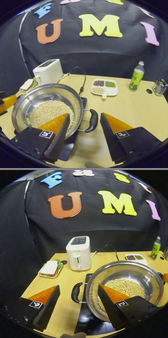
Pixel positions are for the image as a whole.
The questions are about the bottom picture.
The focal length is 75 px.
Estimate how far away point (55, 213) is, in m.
0.52
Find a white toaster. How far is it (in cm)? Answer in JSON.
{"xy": [78, 252], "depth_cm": 35.3}
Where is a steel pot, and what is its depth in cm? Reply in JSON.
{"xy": [129, 270], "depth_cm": 24.7}
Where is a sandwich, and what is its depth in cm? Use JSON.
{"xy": [50, 269], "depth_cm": 39.1}
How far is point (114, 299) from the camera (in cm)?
8.2
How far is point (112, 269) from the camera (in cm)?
25.1
